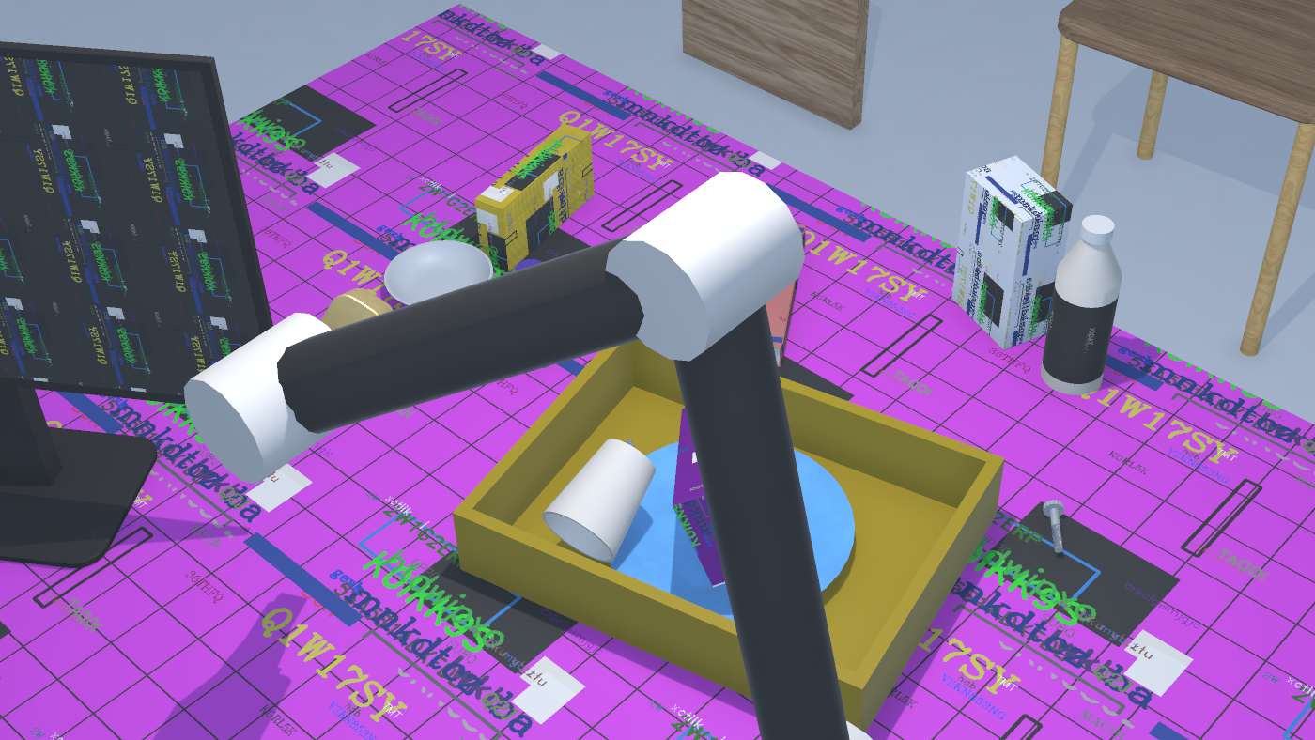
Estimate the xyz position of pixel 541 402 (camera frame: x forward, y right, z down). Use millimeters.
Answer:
(1777, -117, 33)

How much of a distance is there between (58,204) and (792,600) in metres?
0.696

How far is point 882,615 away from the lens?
1.556 meters

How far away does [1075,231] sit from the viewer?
3.006 metres

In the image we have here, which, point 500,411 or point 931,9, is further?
point 931,9

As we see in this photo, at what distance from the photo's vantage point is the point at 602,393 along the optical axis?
1728 mm

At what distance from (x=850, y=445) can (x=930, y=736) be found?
0.318m

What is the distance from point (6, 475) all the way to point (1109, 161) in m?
2.106

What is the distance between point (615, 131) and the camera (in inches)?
84.02

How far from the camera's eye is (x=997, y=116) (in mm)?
3270

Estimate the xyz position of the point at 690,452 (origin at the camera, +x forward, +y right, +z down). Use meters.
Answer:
(1.556, 0.029, 0.073)

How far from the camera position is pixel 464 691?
1.507 metres

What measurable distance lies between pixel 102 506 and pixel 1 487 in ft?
0.353

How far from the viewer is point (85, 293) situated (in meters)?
1.496

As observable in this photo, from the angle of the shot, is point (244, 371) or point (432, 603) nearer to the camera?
point (244, 371)

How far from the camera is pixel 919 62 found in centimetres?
341.6

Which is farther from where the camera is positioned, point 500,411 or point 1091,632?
point 500,411
